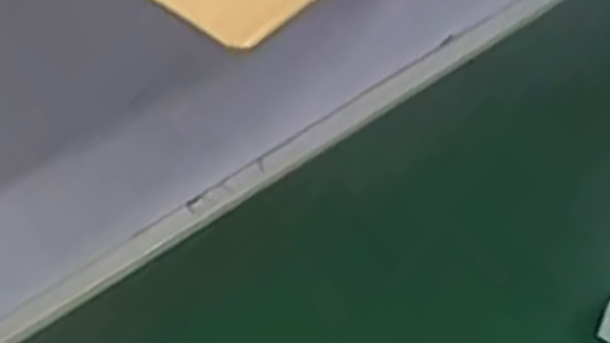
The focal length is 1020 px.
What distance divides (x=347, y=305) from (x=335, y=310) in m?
0.01

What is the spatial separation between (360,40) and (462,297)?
0.26 m

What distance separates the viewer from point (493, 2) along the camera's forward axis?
3.684ft

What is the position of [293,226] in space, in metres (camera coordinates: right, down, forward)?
(-0.011, 0.052, 0.973)

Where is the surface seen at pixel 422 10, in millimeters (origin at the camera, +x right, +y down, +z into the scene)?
(113, -156, 999)

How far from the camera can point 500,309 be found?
934 millimetres

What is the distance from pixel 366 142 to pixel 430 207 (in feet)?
0.28

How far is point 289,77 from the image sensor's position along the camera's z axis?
3.183 feet

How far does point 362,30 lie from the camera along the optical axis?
949mm

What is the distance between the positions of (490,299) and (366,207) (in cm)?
14.0

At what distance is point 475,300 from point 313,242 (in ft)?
0.52

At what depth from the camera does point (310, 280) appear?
97.6cm

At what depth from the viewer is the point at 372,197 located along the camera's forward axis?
957 mm

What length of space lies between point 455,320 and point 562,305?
104 millimetres

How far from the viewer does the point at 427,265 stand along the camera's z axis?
0.95m

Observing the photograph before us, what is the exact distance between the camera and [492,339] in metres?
0.94

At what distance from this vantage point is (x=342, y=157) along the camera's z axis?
3.128ft

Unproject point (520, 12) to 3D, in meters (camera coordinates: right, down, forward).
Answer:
(0.239, -0.176, 1.147)
